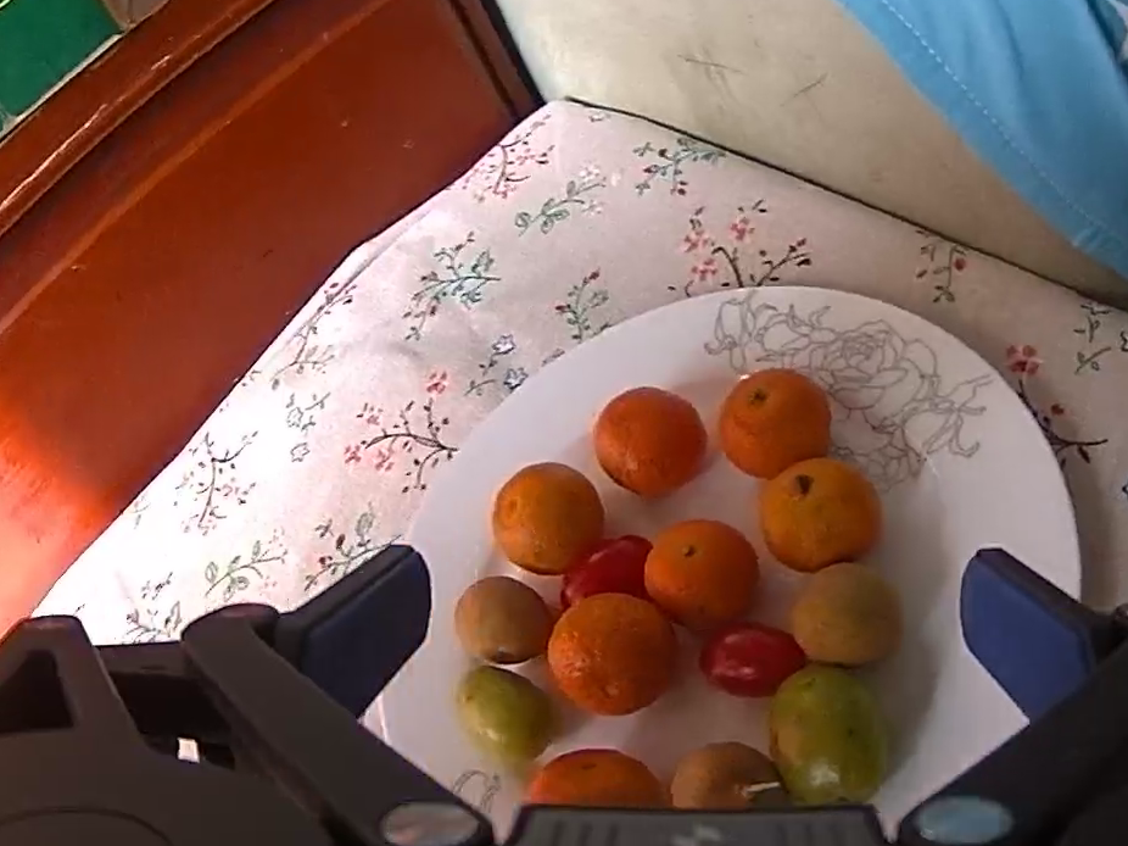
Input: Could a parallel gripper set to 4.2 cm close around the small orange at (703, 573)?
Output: Yes.
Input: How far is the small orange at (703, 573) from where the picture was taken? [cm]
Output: 22.6 cm.
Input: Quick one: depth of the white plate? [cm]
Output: 23.3 cm.
